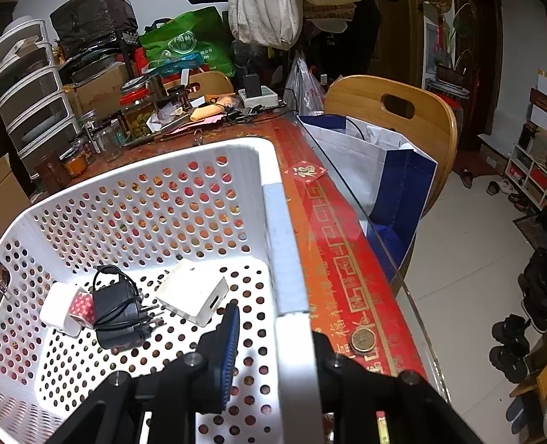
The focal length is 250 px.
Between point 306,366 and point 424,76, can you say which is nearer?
point 306,366

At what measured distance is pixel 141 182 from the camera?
186mm

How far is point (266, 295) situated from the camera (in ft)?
0.702

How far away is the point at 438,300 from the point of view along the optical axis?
36.89 inches

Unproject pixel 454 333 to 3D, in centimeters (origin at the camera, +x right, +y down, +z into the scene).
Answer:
(80.8, 46.0, 79.9)

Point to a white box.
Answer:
(192, 291)

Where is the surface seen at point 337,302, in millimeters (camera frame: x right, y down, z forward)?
(59, 71, 212)

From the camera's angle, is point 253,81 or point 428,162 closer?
point 428,162

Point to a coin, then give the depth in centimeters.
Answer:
(361, 340), 17.8 centimeters

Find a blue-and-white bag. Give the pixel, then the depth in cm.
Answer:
(385, 172), 43.9 cm

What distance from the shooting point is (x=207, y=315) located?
0.612ft

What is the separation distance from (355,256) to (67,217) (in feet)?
1.015

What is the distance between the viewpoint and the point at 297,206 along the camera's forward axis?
319mm

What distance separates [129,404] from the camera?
53 millimetres

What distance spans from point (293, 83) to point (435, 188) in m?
0.595

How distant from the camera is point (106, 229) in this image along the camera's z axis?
213mm

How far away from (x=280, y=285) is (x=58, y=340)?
10.67 inches

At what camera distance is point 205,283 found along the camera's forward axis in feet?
0.646

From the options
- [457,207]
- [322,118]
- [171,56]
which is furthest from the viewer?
[457,207]

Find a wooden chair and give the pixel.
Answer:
(398, 119)

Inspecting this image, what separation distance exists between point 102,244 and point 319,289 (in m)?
0.230
